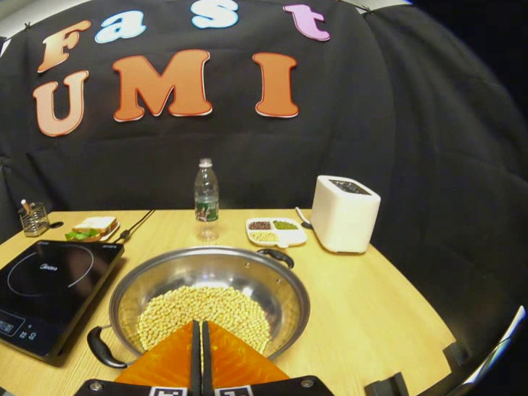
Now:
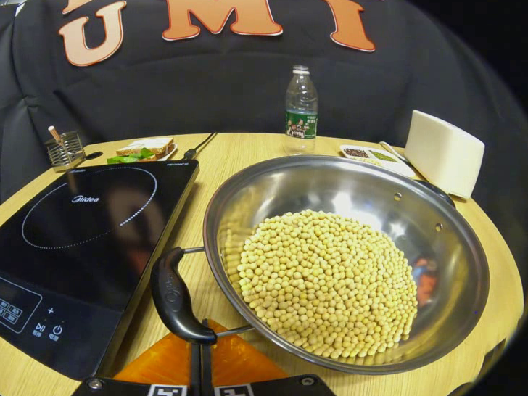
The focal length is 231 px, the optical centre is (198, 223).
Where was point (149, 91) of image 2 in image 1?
[102, 169]
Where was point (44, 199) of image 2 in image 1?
[20, 262]
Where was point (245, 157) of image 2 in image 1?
[166, 237]
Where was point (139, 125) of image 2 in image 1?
[94, 198]
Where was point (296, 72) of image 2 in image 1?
[201, 165]
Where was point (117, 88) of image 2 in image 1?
[77, 163]
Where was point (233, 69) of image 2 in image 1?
[169, 151]
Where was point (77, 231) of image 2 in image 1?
[43, 286]
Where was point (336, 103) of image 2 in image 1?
[255, 176]
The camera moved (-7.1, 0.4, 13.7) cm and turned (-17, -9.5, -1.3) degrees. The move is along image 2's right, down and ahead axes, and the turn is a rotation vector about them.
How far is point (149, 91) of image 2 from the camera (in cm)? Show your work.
Match in image 1: (102, 169)
Lens distortion: too large to triangulate
Depth ≈ 60.7 cm
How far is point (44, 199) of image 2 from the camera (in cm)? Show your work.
Match in image 1: (20, 262)
Lens distortion: too large to triangulate
Depth ≈ 30.4 cm
